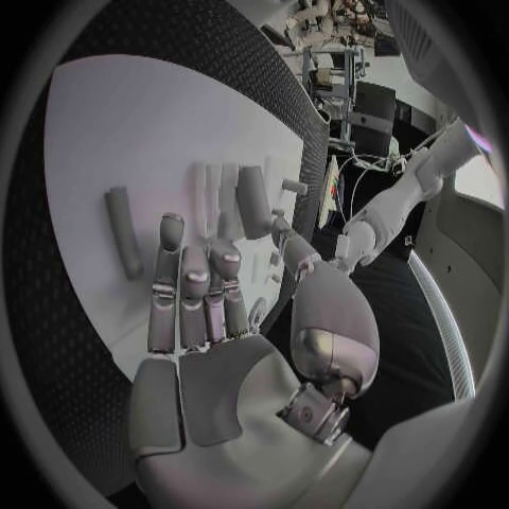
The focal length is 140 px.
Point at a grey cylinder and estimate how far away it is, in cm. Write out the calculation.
Pixel: (251, 195)
Edges: (238, 205), (268, 199)
Size in the image = sqrt((268 - 238)^2 + (205 - 199)^2) = 31 px
True size: about 3.2 cm
Depth = focal length * true size / size in the image = 140 * 3.2 / 31 = 14.5 cm
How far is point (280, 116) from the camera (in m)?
0.185
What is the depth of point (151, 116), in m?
0.065
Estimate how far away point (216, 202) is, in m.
0.128
